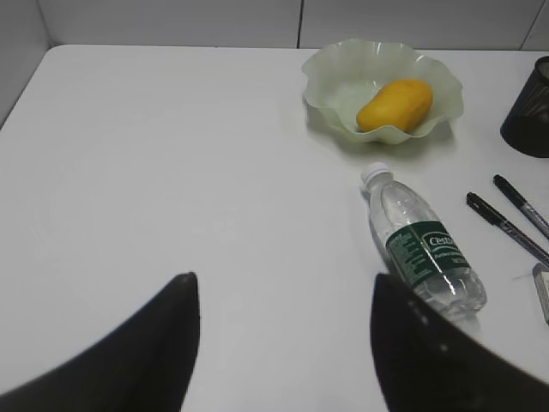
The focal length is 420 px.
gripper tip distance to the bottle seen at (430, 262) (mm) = 278
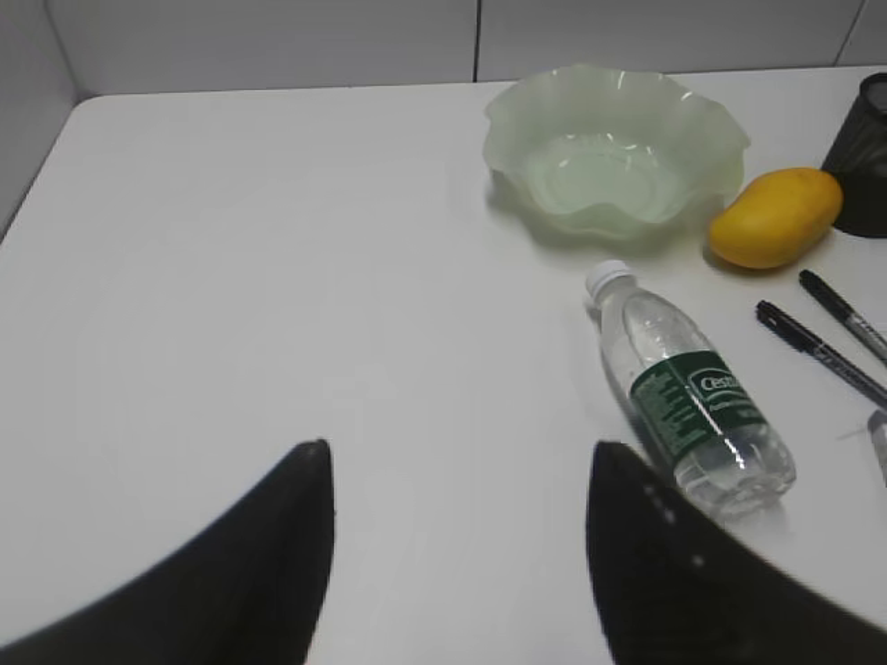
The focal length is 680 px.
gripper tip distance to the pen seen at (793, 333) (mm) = 419
